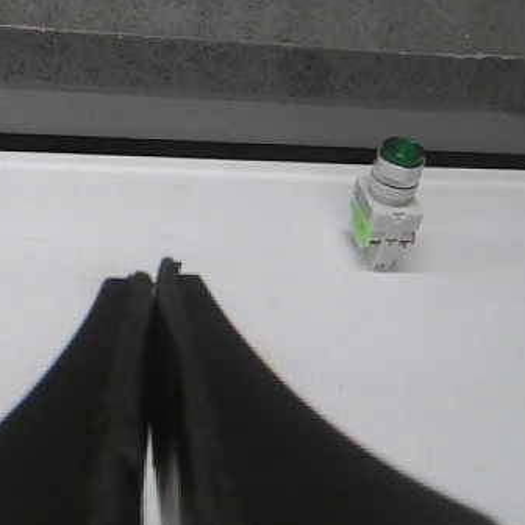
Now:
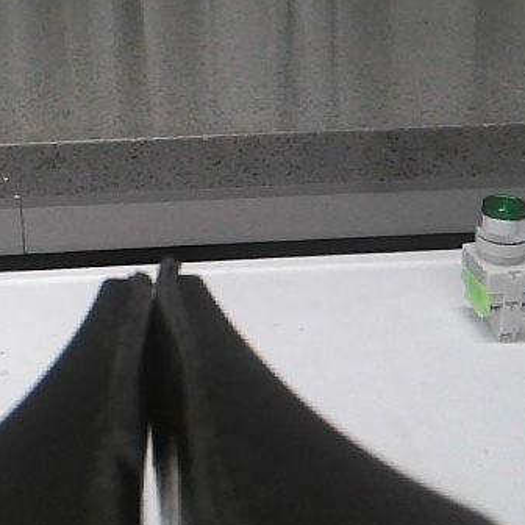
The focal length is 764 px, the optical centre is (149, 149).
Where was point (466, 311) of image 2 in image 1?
[347, 235]
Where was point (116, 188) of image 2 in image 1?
[20, 77]
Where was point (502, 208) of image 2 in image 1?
[400, 153]
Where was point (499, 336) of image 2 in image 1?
[373, 266]
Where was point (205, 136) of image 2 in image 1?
[120, 34]
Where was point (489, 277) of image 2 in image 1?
[375, 216]
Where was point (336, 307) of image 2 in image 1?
[228, 219]
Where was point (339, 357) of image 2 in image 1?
[223, 275]
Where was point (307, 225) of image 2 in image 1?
[212, 128]
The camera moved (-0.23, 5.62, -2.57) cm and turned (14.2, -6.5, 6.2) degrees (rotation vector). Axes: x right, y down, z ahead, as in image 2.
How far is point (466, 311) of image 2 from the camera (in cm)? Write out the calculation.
In image 1: (347, 235)
Lens distortion: small
Without the rotation = (347, 235) rotated by (-14.2, 6.5, -6.2) degrees = (478, 414)
Shift in y = 414 − 311 = 103 px
Pixels from centre = 414 − 149 = 265 px
Depth = (focal length × move down − pixels from centre × move ahead) ÷ shift = (764 × 5.62 − 265 × (-2.57)) ÷ 103 = (4293.68 − (-681.05)) ÷ 103 = 4974.73 ÷ 103 = 48.3 cm
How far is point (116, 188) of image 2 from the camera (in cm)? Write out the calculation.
In image 1: (20, 77)
Lens distortion: small
Without the rotation = (20, 77) rotated by (-14.2, 6.5, -6.2) degrees = (111, 277)
Shift in y = 277 − 188 = 89 px
Pixels from centre = 277 − 149 = 128 px
Depth = (focal length × move down − pixels from centre × move ahead) ÷ shift = (764 × 5.62 − 128 × (-2.57)) ÷ 89 = (4293.68 − (-328.96)) ÷ 89 = 4622.64 ÷ 89 = 51.9 cm
